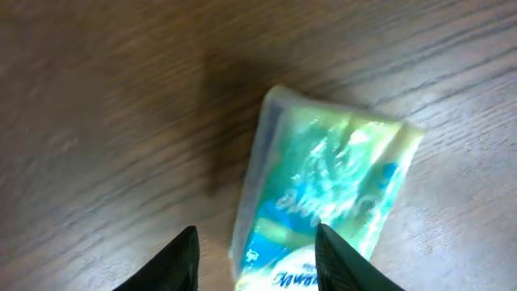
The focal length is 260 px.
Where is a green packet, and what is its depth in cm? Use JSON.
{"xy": [333, 153], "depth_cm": 9.5}
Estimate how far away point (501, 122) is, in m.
0.125
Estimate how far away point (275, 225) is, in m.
0.100
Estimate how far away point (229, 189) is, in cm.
10.9
